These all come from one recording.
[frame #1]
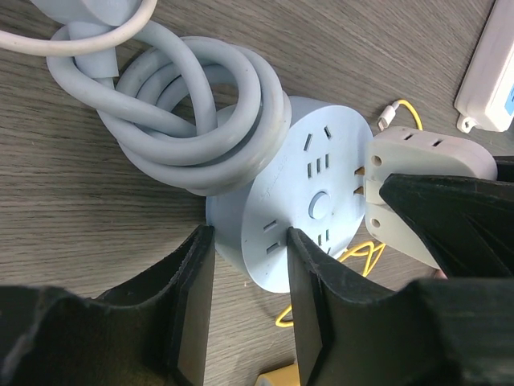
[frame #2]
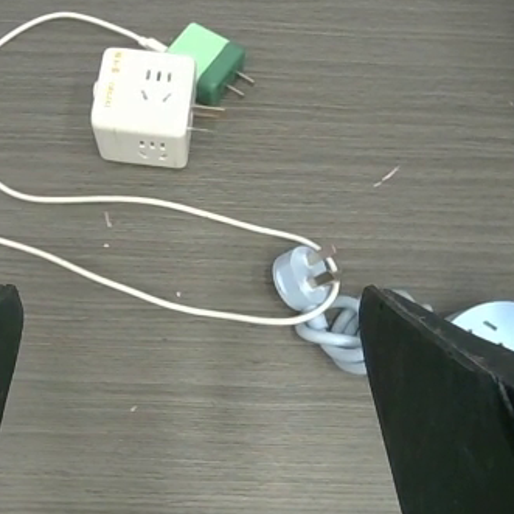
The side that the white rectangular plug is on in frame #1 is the right.
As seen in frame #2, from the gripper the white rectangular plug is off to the left.
